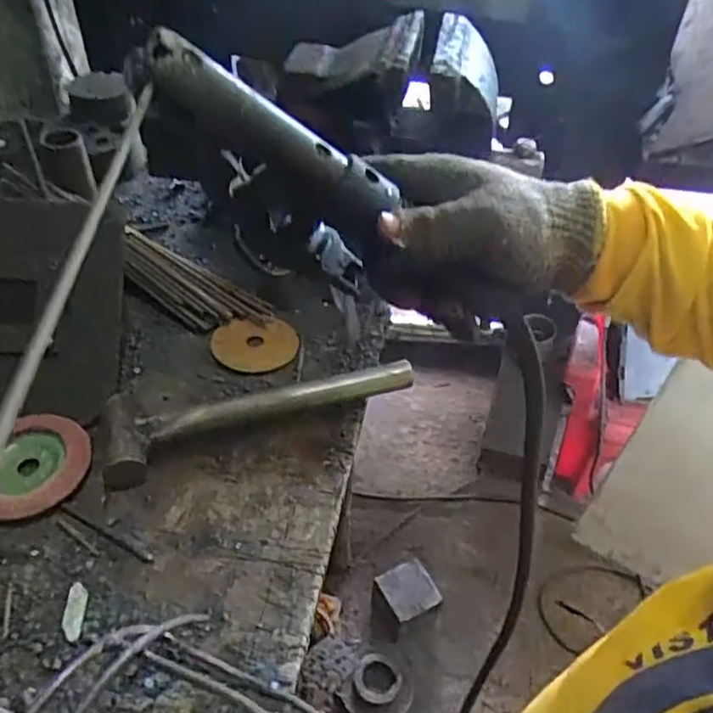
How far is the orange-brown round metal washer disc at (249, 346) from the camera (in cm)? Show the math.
Opposite edges: (210, 347), (300, 343)
Physical span across the line of sight ≈ 8.1 cm
Span in pixels = √((300 - 210)² + (347 - 343)²) = 90 px
Focal length ≈ 660 px
Depth = focal length · physical span / span in pixels = 660 · 8.1 / 90 = 59.4 cm
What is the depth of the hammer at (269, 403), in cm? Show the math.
Opposite edges: (103, 419), (413, 384)
Physical span across the line of sight ≈ 24.7 cm
Span in pixels = √((413 - 103)² + (419 - 384)²) = 312 px
Depth = focal length · physical span / span in pixels = 660 · 24.7 / 312 = 52.2 cm
